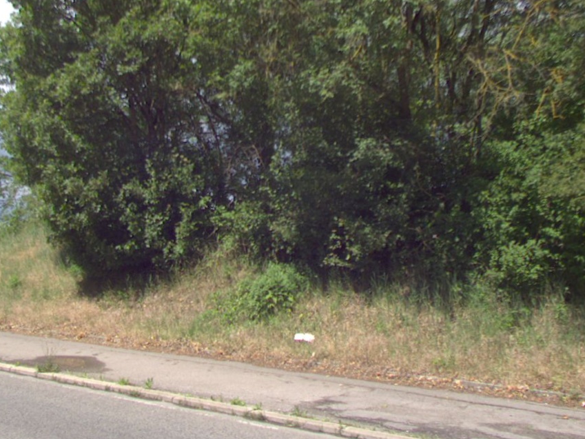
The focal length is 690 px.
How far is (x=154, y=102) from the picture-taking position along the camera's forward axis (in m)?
15.2

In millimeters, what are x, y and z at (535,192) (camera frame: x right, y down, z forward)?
(2976, -316, 9104)

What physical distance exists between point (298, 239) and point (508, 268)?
314 centimetres

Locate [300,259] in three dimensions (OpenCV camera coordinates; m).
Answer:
(0.11, 0.67, 11.98)

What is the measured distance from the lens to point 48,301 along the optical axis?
1385cm

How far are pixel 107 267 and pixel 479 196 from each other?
7.25m

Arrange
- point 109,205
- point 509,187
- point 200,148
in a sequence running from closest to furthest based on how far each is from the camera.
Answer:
1. point 509,187
2. point 109,205
3. point 200,148

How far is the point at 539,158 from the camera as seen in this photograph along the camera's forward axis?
960 cm

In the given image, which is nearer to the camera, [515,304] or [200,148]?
[515,304]

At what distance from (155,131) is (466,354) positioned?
8612mm

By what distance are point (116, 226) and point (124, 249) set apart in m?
0.45

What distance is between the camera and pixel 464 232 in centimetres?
1003

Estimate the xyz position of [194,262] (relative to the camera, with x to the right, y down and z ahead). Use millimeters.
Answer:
(-1909, 810, 13226)

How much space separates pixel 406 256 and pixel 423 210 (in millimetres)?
1126

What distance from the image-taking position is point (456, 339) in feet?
29.3

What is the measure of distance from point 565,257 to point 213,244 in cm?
632

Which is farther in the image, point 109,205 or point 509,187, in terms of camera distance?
point 109,205

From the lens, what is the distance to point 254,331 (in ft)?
34.1

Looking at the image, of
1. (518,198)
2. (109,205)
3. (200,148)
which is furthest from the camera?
(200,148)

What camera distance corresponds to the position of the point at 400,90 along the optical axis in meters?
11.5

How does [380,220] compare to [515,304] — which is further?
[380,220]

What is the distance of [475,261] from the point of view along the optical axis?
32.6 ft

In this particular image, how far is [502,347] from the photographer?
8.59 m
